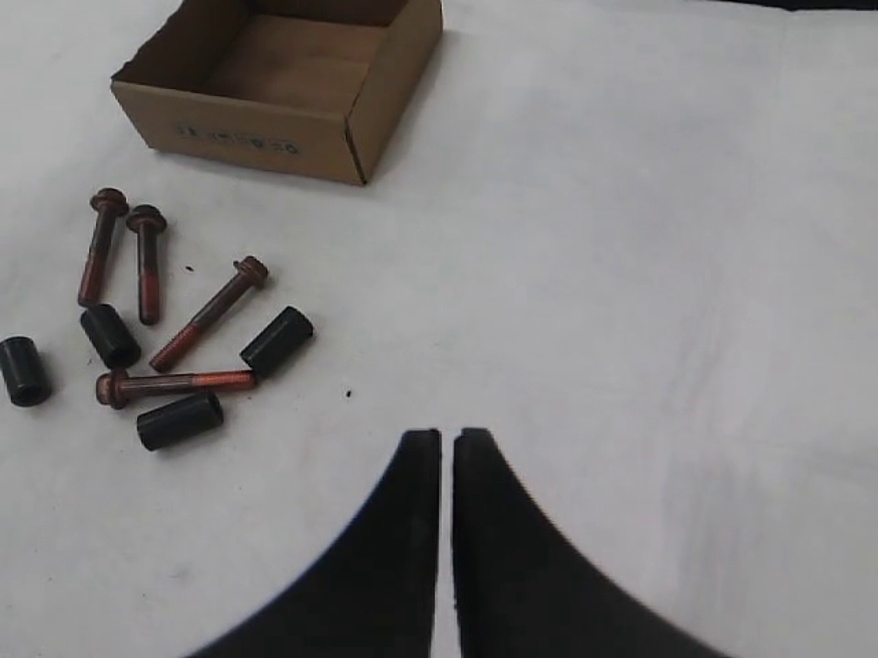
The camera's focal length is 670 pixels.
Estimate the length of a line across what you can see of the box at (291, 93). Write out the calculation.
Real size ≈ 17.0 cm
Endpoints: (114, 93), (412, 93)
Size in pixels = 412 − 114 = 298 px
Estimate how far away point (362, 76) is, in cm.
43.7
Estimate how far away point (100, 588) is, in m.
0.280
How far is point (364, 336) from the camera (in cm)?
33.2
